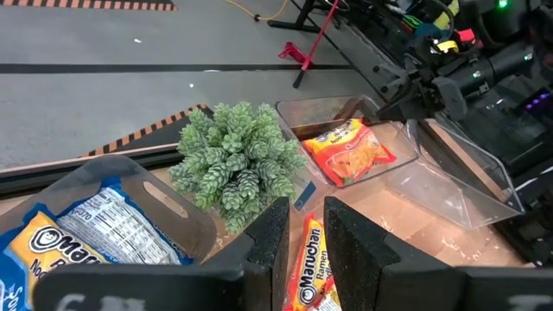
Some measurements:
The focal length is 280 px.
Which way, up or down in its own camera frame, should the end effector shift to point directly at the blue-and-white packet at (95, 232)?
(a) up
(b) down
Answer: b
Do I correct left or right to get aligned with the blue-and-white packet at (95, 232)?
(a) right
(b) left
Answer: b
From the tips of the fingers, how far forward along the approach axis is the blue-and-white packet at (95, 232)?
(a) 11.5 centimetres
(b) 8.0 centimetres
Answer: a
